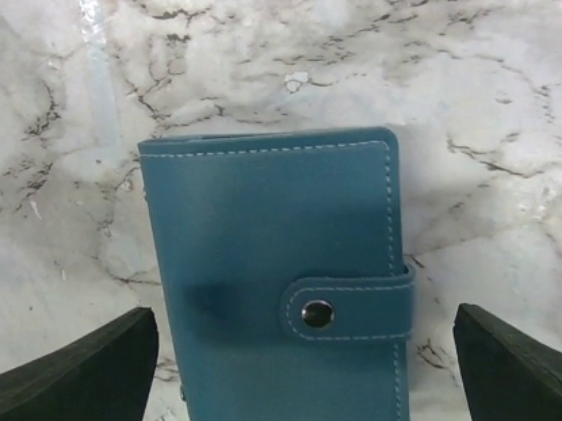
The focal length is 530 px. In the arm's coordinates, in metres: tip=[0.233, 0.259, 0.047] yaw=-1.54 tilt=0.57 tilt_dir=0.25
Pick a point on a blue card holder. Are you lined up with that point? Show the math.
Blue card holder: at (287, 279)
Going straight down, the gripper lands at: (307, 310)
Error right in the image ≈ -0.006 m
Error up in the image ≈ 0.009 m
Image right, in the arm's axes = (cos(yaw), sin(yaw)) = (cos(-1.54), sin(-1.54)) = (0.031, -1.000)
Image up, in the arm's axes = (-sin(yaw), cos(yaw)) = (1.000, 0.031)
Move = error right · image right + error up · image up = -0.006 · (0.031, -1.000) + 0.009 · (1.000, 0.031) = (0.009, 0.006) m
New position = tip + move = (0.233, 0.259) + (0.009, 0.006) = (0.242, 0.265) m
Distance to move = √(0.009² + 0.006²) = 0.011 m
Lined up (within 0.02 m)? 0.011 < 0.02, so yes
